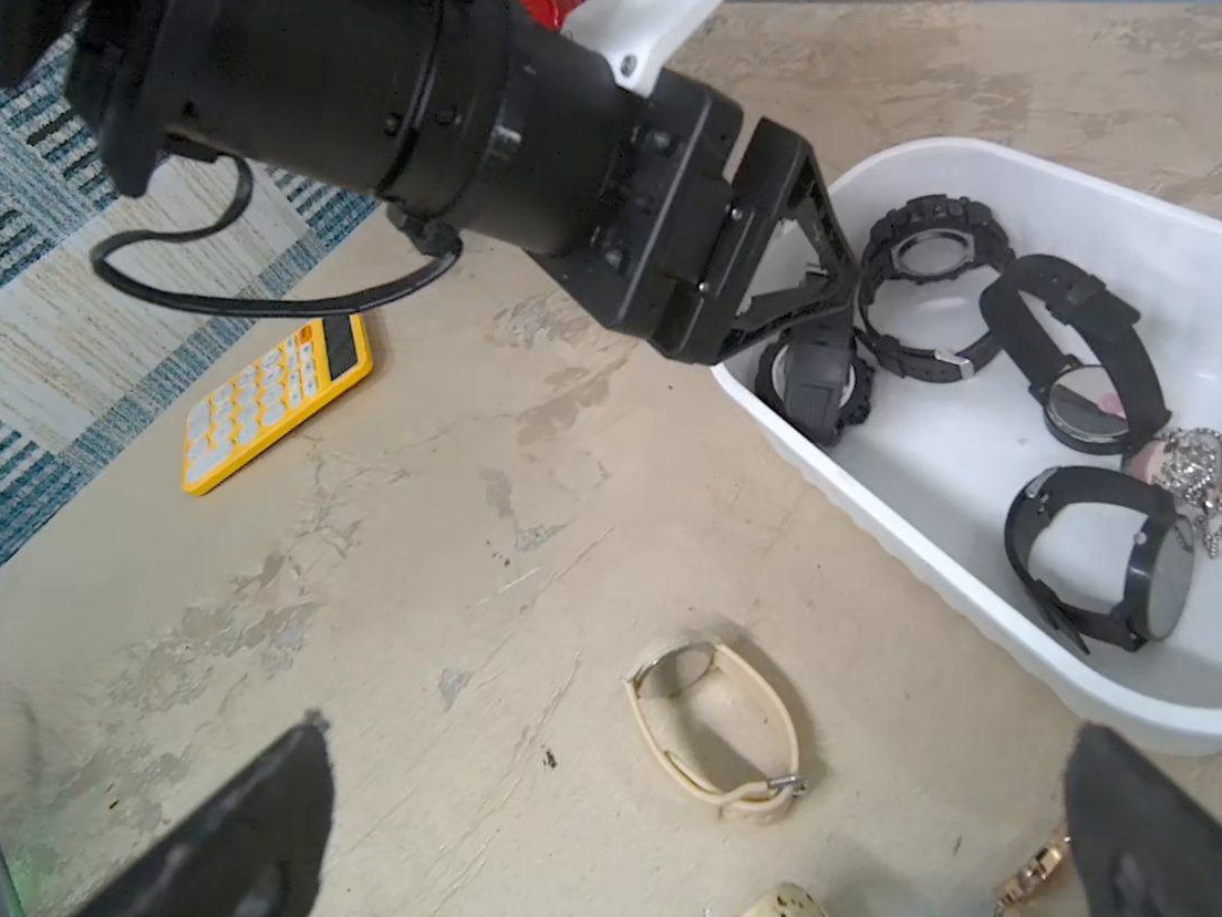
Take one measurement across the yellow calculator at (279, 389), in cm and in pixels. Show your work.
Physical size ≈ 14.5 cm
Edge pixels: (181, 462), (365, 327)
Size in the image = √((365 - 181)² + (462 - 327)²) = 228 px
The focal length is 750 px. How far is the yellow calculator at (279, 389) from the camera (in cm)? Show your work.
Distance = focal length · physical size / size in the image = 750 · 14.5 / 228 = 47.7 cm
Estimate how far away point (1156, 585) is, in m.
0.240
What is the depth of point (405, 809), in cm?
31.1
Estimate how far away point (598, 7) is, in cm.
22.2
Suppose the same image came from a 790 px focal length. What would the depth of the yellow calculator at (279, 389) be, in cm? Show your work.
Distance = focal length · physical size / size in the image = 790 · 14.5 / 228 = 50.2 cm
